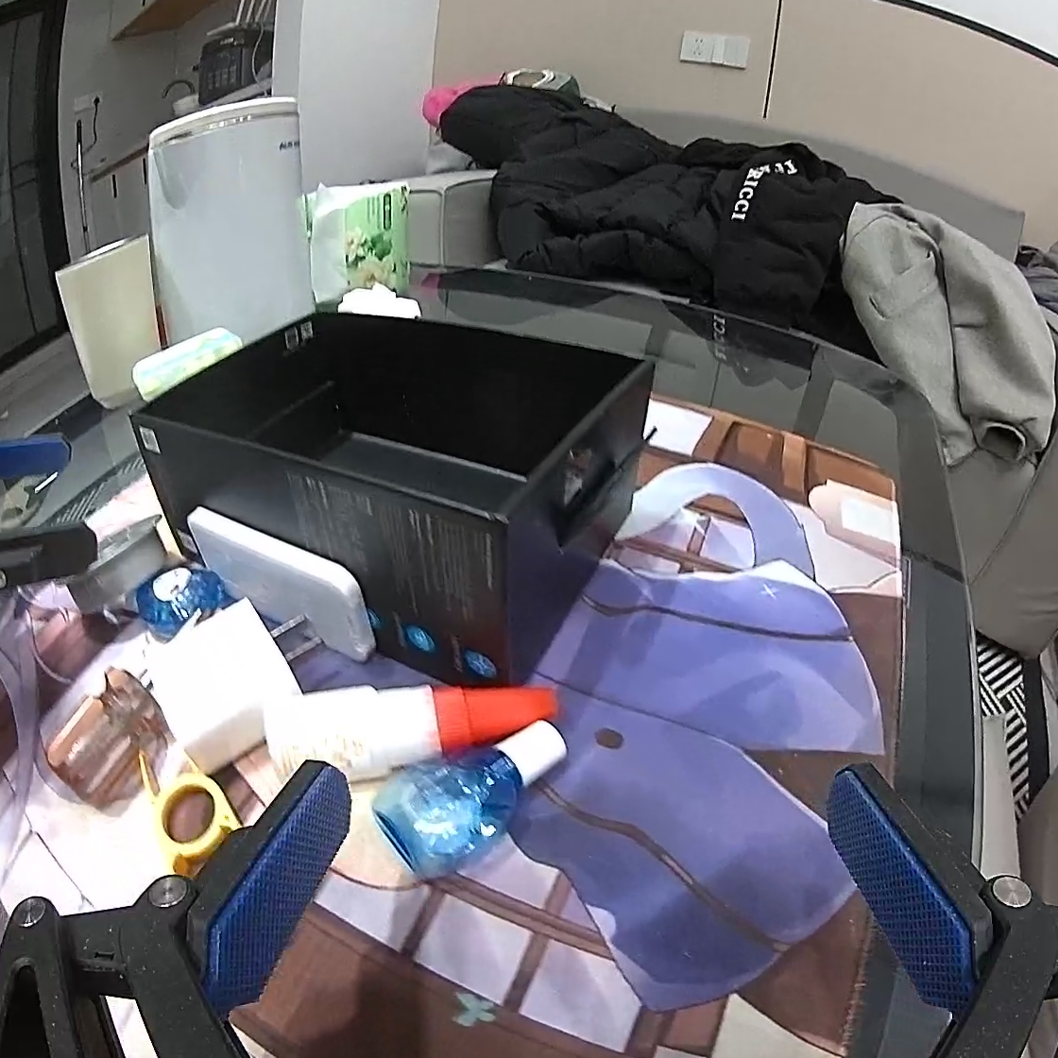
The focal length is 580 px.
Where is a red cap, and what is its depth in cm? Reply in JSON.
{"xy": [469, 718], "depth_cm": 15.8}
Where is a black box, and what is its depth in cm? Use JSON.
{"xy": [465, 466], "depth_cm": 27.0}
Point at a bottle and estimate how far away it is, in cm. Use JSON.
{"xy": [444, 816], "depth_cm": 13.8}
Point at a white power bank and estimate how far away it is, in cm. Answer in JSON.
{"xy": [281, 577], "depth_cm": 17.2}
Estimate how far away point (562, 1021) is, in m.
0.115
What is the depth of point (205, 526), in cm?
17.5
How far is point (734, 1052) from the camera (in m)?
0.110
